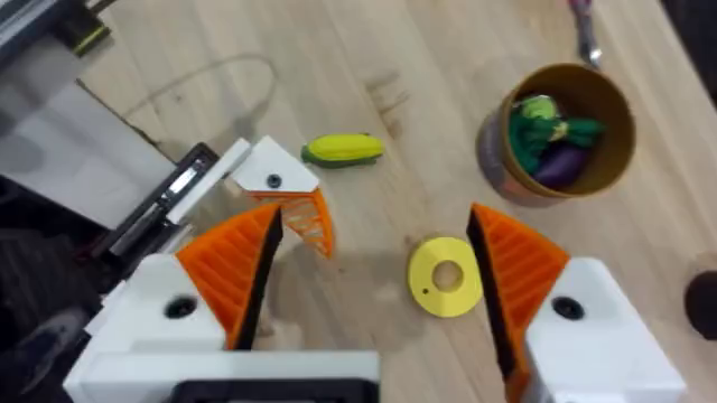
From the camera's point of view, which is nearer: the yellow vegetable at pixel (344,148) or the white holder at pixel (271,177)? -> the white holder
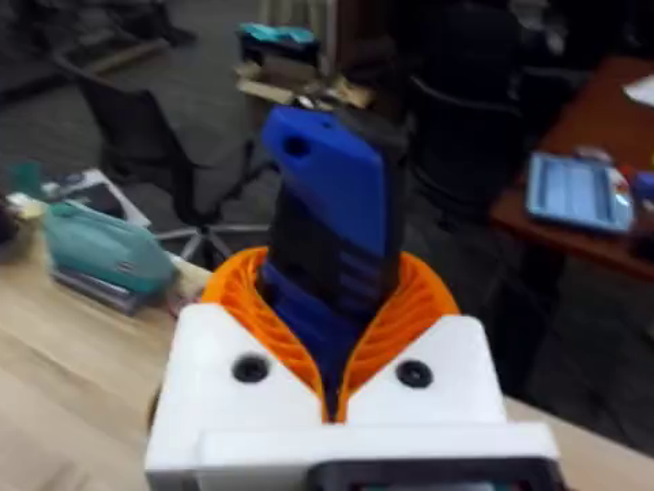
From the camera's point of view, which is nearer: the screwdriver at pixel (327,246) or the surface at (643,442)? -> the screwdriver at pixel (327,246)
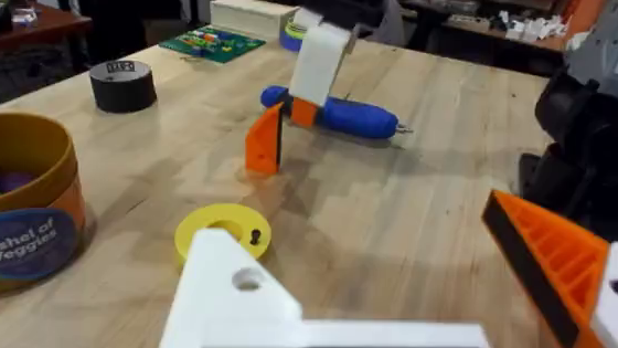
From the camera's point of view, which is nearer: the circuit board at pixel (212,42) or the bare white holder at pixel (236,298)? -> the bare white holder
